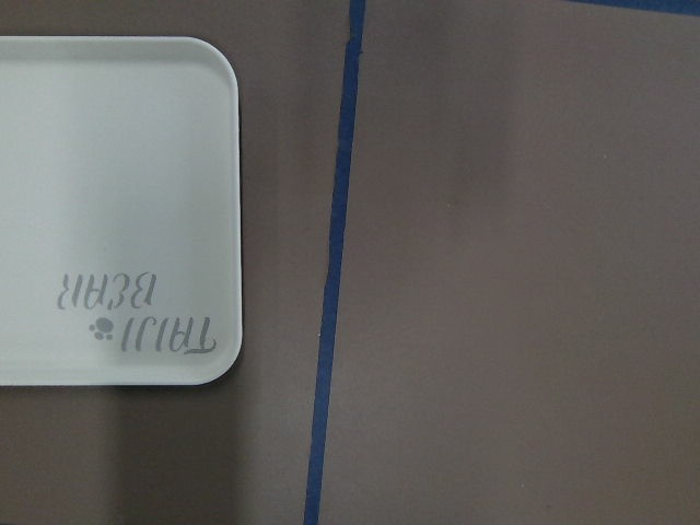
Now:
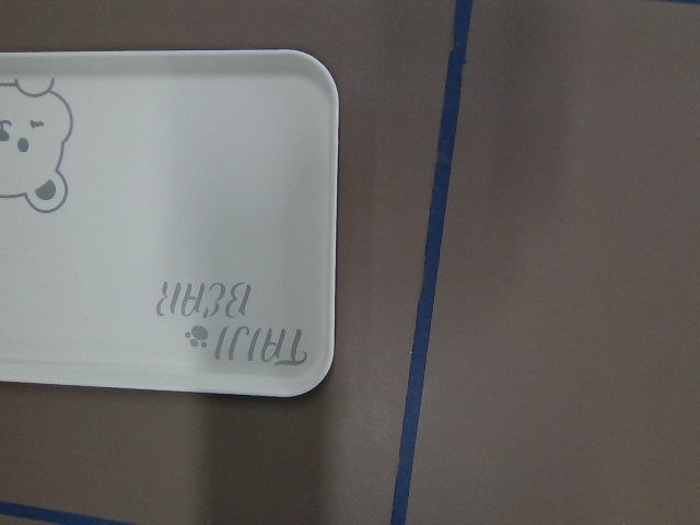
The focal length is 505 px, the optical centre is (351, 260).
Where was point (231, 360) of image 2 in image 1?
[138, 351]
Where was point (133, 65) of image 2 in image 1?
[24, 51]
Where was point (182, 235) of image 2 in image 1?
[81, 226]
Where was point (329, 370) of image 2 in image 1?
[238, 357]
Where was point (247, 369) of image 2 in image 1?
[155, 359]
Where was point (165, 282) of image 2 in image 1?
[66, 275]
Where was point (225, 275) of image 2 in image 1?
[129, 265]
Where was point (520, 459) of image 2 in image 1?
[426, 432]
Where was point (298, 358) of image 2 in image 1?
[207, 346]
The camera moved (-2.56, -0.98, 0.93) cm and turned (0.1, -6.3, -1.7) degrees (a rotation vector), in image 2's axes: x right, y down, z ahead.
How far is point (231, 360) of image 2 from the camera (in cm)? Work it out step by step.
In image 1: (138, 351)
Lens distortion: small
With the camera's turn undone = (138, 351) rotated by (-0.1, 6.3, 1.7) degrees = (198, 343)
Disparity in x = 198 − 231 = -33 px
Pixels from centre = 198 − 351 = -153 px
Depth = (focal length × move right − pixels from centre × move ahead) / disparity = (505 × (-2.56) − (-153) × 0.93) / (-33) = (-1292.8 − (-142.29)) / (-33) = -1150.51 / (-33) = 34.9 cm
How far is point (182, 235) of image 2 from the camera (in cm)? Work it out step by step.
In image 1: (81, 226)
Lens distortion: small
With the camera's turn undone = (81, 226) rotated by (-0.1, 6.3, 1.7) degrees = (150, 222)
Disparity in x = 150 − 182 = -32 px
Pixels from centre = 150 − 351 = -201 px
Depth = (focal length × move right − pixels from centre × move ahead) / disparity = (505 × (-2.56) − (-201) × 0.93) / (-32) = (-1292.8 − (-186.93)) / (-32) = -1105.87 / (-32) = 34.6 cm
